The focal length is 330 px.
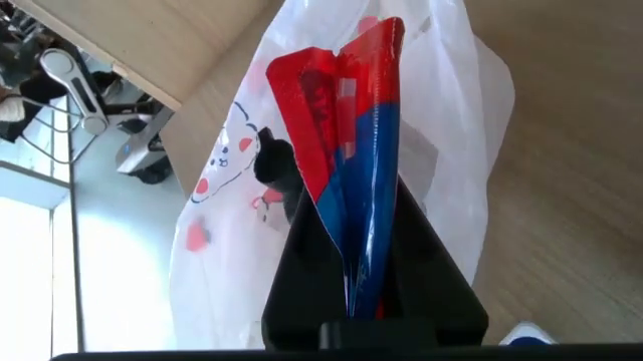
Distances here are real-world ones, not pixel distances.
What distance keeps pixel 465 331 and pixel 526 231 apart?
0.20 meters

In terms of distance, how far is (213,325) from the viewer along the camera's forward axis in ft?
0.83

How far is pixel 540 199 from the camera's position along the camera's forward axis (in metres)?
0.23

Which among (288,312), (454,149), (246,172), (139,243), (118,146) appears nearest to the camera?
(288,312)

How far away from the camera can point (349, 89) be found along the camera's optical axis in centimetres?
7.9

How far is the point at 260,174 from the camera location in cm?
20.9

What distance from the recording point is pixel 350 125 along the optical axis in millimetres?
78

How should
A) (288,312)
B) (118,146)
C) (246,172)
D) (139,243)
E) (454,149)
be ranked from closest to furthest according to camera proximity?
1. (288,312)
2. (454,149)
3. (246,172)
4. (139,243)
5. (118,146)

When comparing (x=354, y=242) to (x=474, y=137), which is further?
(x=474, y=137)

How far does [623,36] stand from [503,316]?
229mm

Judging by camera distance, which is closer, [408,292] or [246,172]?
[408,292]

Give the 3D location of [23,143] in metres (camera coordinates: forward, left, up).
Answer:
(2.168, 1.994, 0.242)

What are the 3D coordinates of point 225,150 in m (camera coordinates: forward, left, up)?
(0.235, 0.069, 0.021)

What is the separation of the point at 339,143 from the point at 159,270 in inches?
63.75

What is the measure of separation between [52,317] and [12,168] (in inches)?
36.03

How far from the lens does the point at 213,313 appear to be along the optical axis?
25.6 centimetres

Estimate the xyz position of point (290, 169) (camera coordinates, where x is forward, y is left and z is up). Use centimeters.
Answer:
(20.4, 1.9, 0.6)

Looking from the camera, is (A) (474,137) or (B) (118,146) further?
(B) (118,146)

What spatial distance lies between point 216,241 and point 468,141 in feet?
0.67

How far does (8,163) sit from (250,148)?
2457 millimetres

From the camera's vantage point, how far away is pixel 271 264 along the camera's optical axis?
307 mm

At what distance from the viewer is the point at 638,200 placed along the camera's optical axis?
0.671ft

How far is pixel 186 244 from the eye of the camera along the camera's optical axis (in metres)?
0.25
